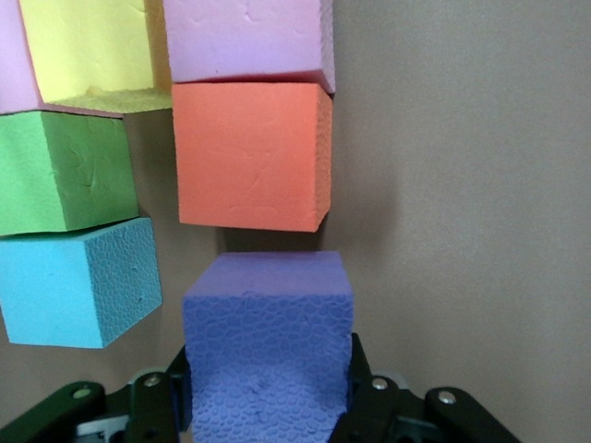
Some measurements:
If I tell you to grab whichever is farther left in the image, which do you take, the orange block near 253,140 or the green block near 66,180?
The green block.

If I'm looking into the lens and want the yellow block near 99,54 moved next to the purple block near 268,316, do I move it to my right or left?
Left.

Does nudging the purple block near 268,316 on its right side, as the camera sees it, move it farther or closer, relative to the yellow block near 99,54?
Closer.

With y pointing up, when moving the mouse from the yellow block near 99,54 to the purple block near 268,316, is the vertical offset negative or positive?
Negative.

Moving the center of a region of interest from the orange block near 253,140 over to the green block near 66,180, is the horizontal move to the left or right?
Left.

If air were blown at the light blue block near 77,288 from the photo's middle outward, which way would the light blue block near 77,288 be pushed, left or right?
Left.

